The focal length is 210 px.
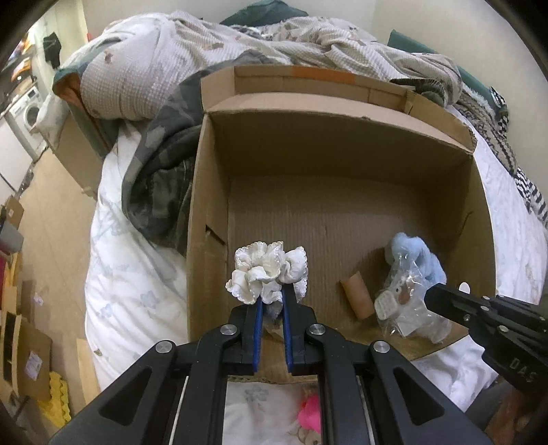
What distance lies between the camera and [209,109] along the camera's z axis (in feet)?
0.450

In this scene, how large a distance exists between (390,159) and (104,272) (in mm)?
365

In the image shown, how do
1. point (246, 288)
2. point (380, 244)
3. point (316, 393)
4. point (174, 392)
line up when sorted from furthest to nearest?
point (380, 244)
point (316, 393)
point (246, 288)
point (174, 392)

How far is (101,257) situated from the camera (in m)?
0.217

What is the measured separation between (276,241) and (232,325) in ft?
0.467

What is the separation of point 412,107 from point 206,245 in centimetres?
36.0

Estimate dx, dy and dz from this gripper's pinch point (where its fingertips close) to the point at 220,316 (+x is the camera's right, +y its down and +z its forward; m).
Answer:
(-0.044, 0.037, 0.039)

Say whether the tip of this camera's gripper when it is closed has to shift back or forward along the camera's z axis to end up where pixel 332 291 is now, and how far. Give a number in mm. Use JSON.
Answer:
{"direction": "forward", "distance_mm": 76}

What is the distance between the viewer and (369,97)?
0.260 m

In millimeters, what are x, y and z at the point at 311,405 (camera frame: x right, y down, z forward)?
(36, 156, 141)

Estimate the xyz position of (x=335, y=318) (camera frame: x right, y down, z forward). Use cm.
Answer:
(6.5, 8.8, 19.8)

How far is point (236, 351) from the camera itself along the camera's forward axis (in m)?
0.071

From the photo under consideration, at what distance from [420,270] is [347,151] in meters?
0.131

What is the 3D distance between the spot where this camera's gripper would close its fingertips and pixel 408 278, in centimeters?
11.3

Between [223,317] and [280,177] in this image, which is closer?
[223,317]

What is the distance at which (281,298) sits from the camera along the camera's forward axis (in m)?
0.104

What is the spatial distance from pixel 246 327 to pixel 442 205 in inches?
10.87

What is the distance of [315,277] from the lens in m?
0.211

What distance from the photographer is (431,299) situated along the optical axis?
0.111 metres

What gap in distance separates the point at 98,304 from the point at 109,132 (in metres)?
0.360

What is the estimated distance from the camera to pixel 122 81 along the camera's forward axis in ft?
0.724

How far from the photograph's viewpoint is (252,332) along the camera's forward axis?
0.079 m

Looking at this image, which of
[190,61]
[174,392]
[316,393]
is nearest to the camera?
[174,392]

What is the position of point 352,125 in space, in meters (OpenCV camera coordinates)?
(0.065, -0.086, 0.144)

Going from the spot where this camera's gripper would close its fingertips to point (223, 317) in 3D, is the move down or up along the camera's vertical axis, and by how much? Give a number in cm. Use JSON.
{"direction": "down", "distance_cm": 4.4}

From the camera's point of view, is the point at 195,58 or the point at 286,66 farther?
the point at 195,58

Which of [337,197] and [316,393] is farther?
[337,197]
